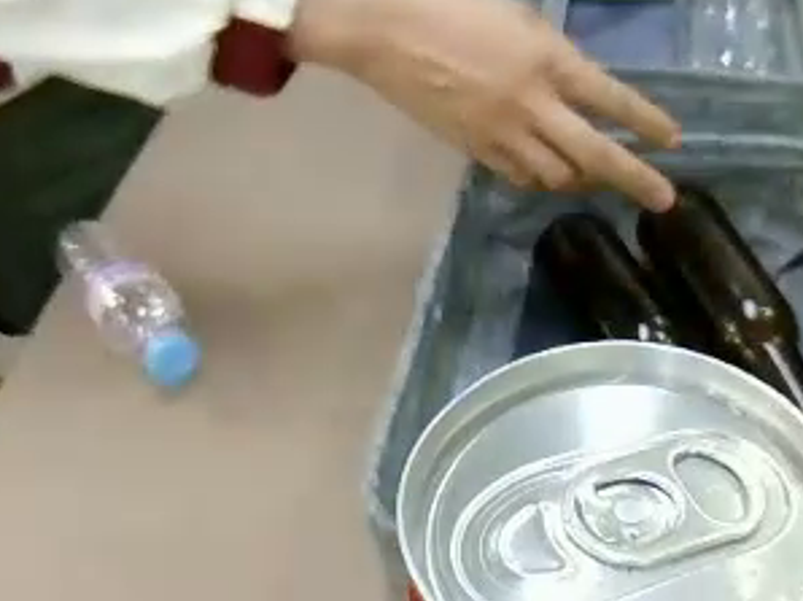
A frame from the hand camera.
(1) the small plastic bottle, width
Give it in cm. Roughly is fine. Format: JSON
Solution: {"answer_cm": 5}
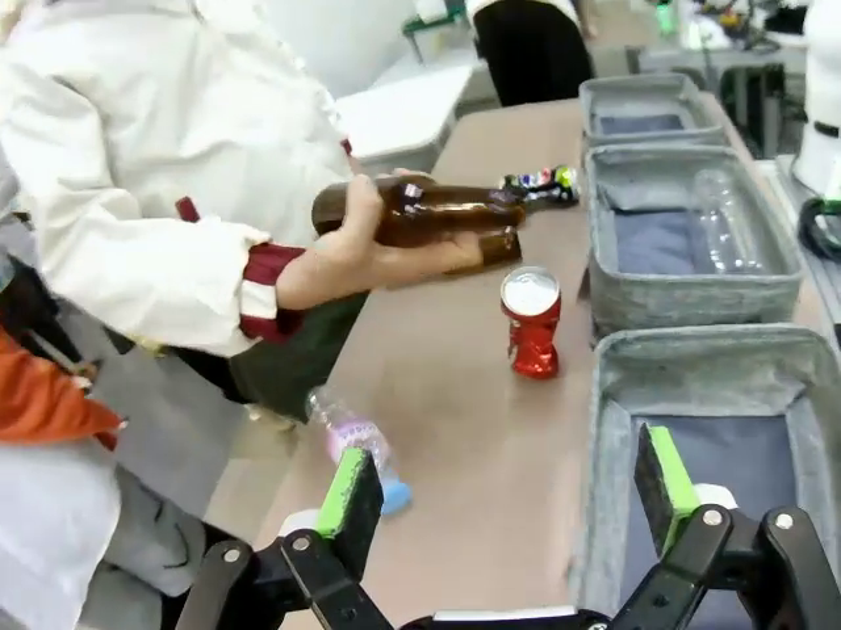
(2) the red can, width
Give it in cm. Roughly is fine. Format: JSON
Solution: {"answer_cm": 4}
